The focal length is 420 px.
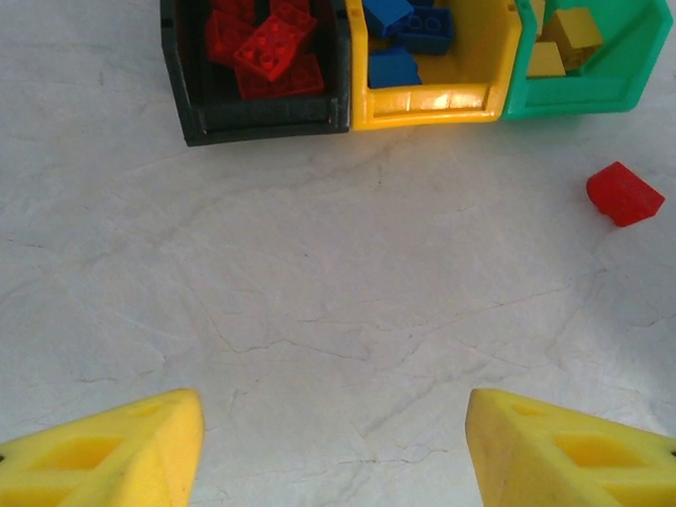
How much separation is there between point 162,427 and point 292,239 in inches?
9.64

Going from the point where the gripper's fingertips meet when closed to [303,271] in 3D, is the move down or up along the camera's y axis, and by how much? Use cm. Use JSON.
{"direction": "up", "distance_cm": 2.2}

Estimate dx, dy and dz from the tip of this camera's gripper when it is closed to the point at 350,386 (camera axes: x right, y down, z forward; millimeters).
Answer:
(12, 57, 199)

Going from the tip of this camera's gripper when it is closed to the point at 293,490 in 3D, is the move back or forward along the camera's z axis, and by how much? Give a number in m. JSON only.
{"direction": "forward", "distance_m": 0.179}

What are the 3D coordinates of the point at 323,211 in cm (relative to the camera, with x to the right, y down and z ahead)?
(-0.6, -3.3, 32.2)

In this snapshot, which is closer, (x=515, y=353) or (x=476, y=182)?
(x=515, y=353)

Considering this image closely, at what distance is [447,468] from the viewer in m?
0.28

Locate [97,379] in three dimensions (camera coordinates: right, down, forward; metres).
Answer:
(-0.157, 0.084, 0.276)

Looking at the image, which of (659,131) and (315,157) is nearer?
(315,157)

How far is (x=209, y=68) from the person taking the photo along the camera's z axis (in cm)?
33.8

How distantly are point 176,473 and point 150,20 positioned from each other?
382mm

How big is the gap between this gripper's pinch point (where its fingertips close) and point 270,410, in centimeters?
20.7

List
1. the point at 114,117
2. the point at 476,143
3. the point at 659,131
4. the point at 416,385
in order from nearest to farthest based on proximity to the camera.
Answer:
the point at 416,385 → the point at 114,117 → the point at 476,143 → the point at 659,131

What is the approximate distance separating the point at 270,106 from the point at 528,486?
0.907 feet

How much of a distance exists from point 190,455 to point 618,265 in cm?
36.6

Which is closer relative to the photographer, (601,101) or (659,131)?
(601,101)

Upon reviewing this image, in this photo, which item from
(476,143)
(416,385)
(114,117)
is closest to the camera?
(416,385)

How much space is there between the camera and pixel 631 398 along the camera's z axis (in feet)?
1.02

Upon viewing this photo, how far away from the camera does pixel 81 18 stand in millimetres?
342

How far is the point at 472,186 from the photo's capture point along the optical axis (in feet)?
1.12

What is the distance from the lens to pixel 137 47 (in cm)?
34.1

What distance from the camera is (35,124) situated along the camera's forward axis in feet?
1.03

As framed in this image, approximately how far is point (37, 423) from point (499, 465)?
300mm

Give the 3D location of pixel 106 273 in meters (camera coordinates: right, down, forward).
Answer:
(-0.161, 0.013, 0.294)

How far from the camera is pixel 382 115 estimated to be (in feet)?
1.01

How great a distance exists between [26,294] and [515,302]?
356 mm

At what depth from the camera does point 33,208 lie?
300 millimetres
